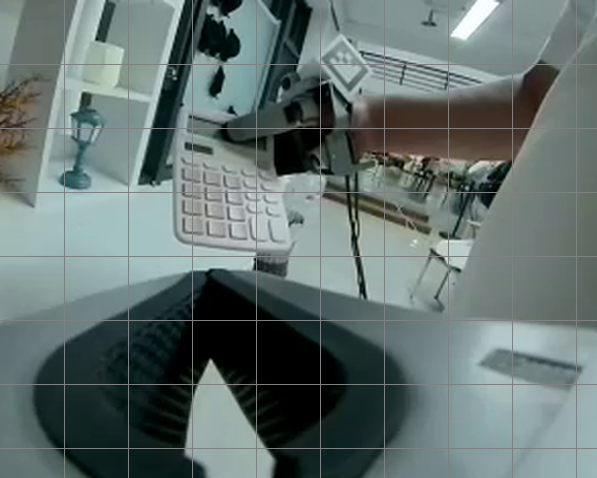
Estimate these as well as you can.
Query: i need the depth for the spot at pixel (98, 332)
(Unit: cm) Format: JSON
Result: {"result_cm": 6.9}
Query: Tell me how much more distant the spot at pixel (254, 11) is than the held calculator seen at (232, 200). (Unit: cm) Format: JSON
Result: {"result_cm": 191.3}
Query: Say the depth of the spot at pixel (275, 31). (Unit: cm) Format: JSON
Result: {"result_cm": 279.5}
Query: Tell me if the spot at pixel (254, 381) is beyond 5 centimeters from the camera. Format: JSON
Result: {"result": true}
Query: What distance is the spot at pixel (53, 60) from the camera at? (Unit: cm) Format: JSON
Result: {"result_cm": 34.7}
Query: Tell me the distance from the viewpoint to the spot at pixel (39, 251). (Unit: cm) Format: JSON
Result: {"result_cm": 37.1}
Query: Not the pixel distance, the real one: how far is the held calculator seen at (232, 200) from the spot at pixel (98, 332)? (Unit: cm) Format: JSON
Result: {"result_cm": 22.7}
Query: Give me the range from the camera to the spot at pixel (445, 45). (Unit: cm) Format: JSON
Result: {"result_cm": 438.1}
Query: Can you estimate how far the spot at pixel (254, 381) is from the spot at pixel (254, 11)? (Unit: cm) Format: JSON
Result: {"result_cm": 292.0}
